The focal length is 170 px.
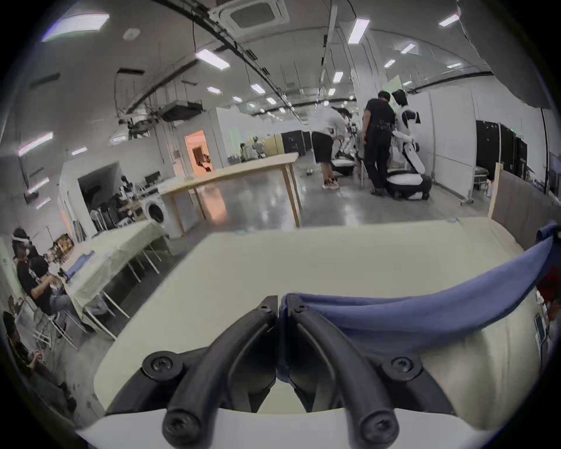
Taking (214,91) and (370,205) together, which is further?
(214,91)

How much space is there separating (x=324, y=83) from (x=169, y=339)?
8625 millimetres

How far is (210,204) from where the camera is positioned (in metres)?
3.499

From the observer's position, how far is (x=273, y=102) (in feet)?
20.317

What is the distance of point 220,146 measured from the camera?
5930 millimetres

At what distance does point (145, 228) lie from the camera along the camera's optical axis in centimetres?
126.4

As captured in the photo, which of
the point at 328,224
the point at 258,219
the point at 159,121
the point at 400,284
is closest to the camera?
the point at 400,284

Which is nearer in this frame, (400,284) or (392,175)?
(400,284)

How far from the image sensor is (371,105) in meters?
1.548

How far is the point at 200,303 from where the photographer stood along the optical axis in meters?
0.530

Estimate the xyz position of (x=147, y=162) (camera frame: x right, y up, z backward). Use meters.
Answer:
(-5.414, 2.552, -5.045)

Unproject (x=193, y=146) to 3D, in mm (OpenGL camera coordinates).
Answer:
(-3893, 3500, -6211)

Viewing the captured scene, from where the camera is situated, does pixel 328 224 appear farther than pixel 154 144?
No

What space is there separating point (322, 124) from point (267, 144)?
4.904 metres

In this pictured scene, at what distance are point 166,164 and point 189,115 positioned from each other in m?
2.339

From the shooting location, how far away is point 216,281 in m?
0.634

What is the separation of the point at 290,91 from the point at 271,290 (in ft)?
27.643

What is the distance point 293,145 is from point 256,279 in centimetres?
745.2

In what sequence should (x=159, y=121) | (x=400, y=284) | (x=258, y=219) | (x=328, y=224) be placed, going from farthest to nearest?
1. (x=159, y=121)
2. (x=258, y=219)
3. (x=328, y=224)
4. (x=400, y=284)

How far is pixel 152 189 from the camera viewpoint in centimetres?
180.4

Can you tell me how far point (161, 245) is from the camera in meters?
1.526

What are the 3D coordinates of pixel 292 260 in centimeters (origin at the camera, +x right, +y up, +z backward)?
(4.7, -14.6, -67.2)

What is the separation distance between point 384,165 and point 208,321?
8.252 feet
